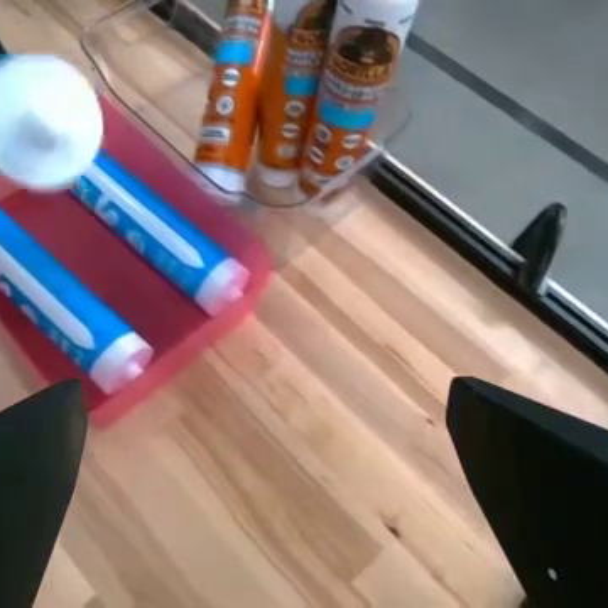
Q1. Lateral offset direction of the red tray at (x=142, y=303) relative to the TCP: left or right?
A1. Left

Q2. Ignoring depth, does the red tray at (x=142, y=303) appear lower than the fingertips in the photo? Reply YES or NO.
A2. NO

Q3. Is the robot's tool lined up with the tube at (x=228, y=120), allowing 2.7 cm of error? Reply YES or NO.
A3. NO

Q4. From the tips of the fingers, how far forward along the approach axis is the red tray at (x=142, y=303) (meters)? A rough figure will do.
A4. 0.34 m

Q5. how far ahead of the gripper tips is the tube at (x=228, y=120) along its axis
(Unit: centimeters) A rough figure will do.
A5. 40 cm

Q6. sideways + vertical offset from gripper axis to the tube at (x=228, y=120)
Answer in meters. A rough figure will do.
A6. Left 0.01 m; up 0.04 m

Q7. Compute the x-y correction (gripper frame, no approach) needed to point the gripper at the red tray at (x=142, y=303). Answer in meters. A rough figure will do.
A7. Left 0.08 m; down 0.11 m

